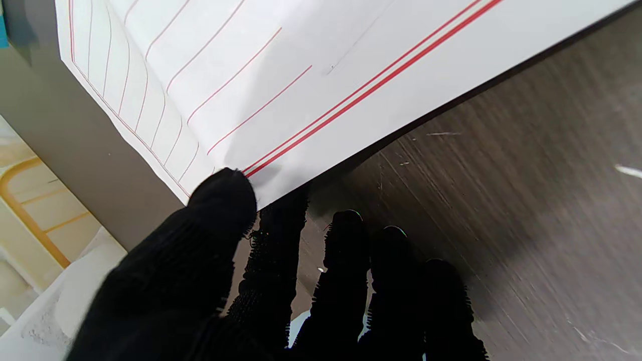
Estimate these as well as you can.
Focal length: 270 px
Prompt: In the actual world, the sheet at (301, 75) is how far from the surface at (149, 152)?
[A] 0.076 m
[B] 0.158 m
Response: B

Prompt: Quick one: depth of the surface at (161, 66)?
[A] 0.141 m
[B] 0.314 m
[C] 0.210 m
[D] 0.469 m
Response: A

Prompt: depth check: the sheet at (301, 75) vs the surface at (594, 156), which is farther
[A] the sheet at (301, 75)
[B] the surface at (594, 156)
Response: A

